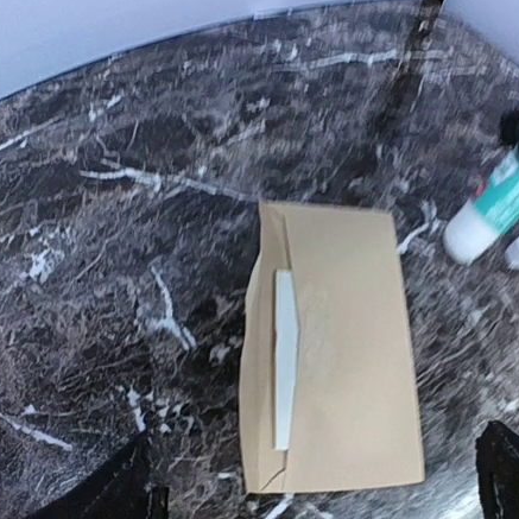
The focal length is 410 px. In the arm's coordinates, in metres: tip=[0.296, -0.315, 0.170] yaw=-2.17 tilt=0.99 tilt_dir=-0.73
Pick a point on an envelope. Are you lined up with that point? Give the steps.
Envelope: at (354, 424)
Going straight down, the gripper lands at: (273, 460)
Offset right in the image ≈ 0.054 m
Offset up in the image ≈ 0.024 m
Image right, in the arm's axes = (cos(yaw), sin(yaw)) = (cos(-2.17), sin(-2.17)) = (-0.564, -0.826)
Image up, in the arm's axes = (-sin(yaw), cos(yaw)) = (0.826, -0.564)
Move = offset right · image right + offset up · image up = 0.054 · (-0.564, -0.826) + 0.024 · (0.826, -0.564) = (-0.011, -0.058) m
Target = tip + move = (0.296, -0.315) + (-0.011, -0.058) = (0.285, -0.373) m
Length of the move = √((-0.011)² + (-0.058)²) = 0.059 m
Lined up (within 0.02 m)? 0.059 ≥ 0.02, so no
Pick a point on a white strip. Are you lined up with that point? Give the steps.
White strip: at (285, 311)
Going straight down, the gripper lands at: (273, 460)
Offset right in the image ≈ 0.007 m
Offset up in the image ≈ 0.104 m
Image right, in the arm's axes = (cos(yaw), sin(yaw)) = (cos(-2.17), sin(-2.17)) = (-0.564, -0.826)
Image up, in the arm's axes = (-sin(yaw), cos(yaw)) = (0.826, -0.564)
Move = offset right · image right + offset up · image up = 0.007 · (-0.564, -0.826) + 0.104 · (0.826, -0.564) = (0.082, -0.064) m
Target = tip + move = (0.296, -0.315) + (0.082, -0.064) = (0.378, -0.379) m
Length of the move = √(0.082² + (-0.064)²) = 0.104 m
Lined up (within 0.02 m)? 0.104 ≥ 0.02, so no
